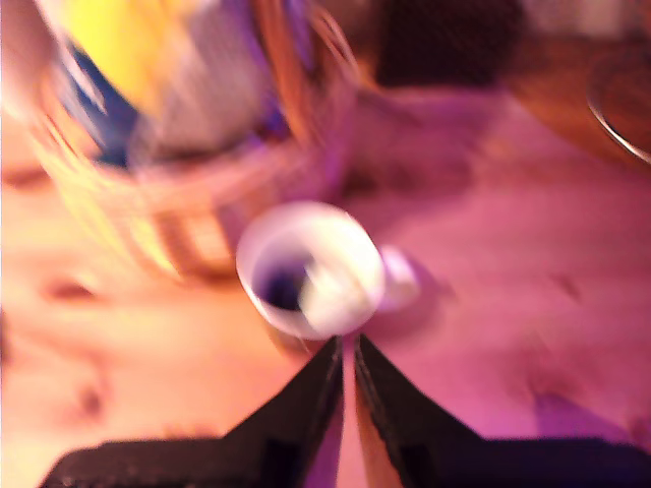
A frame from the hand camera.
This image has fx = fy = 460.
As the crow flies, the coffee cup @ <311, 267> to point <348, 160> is 14 centimeters.
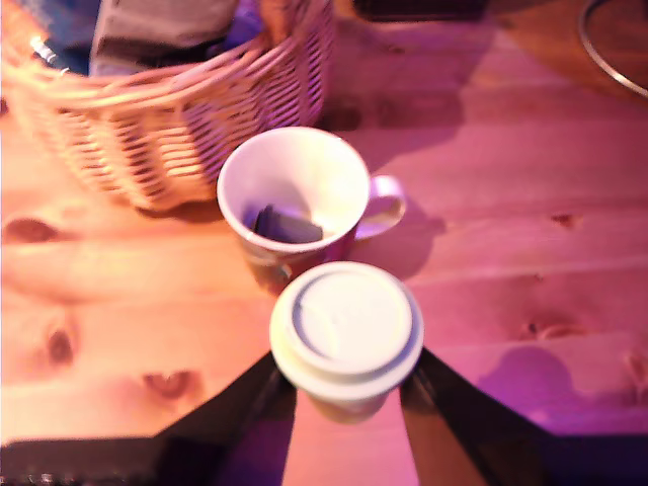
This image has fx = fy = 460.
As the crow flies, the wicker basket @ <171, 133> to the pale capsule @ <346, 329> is 19 centimeters.
